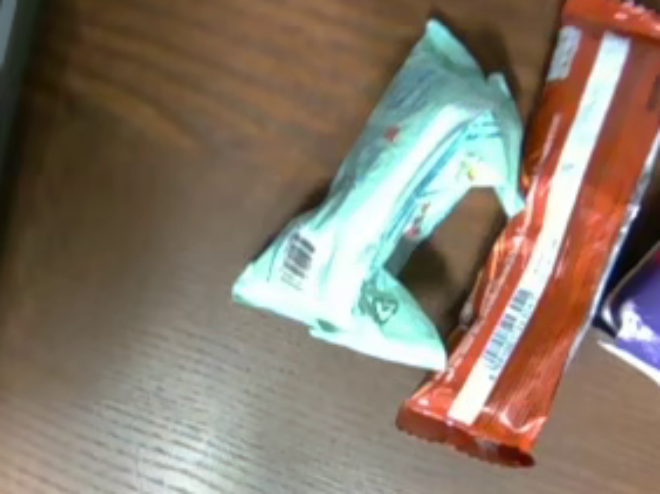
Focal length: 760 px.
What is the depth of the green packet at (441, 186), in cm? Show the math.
Physical size: about 10.7 cm
Edges: (327, 341), (509, 94)
Size in the image = sqrt((509 - 327)^2 + (341 - 94)^2) = 307 px
Depth = focal length * physical size / size in the image = 760 * 10.7 / 307 = 26.5 cm
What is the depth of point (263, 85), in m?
0.301
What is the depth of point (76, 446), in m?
0.331
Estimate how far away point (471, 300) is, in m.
0.282
